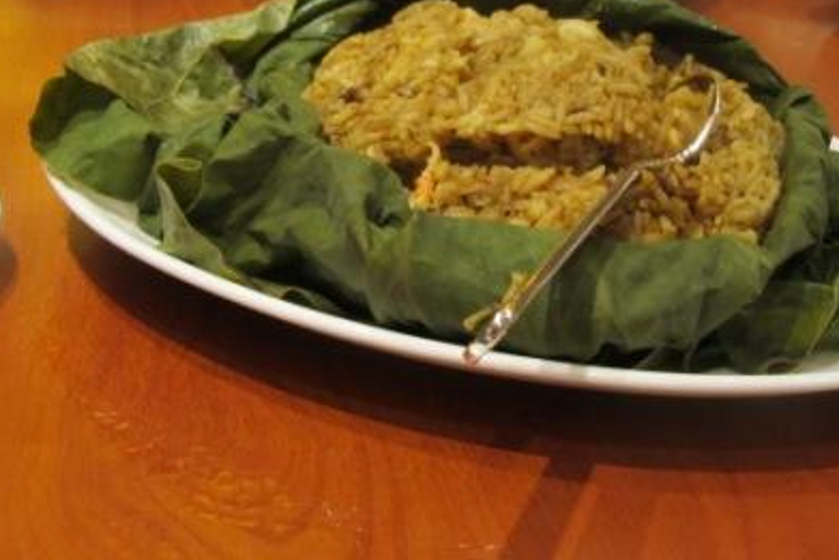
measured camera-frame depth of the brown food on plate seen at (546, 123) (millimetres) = 699
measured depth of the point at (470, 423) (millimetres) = 676
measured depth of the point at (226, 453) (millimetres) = 659
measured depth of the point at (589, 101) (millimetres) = 704
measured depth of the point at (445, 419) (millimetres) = 677
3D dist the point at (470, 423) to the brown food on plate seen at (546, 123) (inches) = 4.9
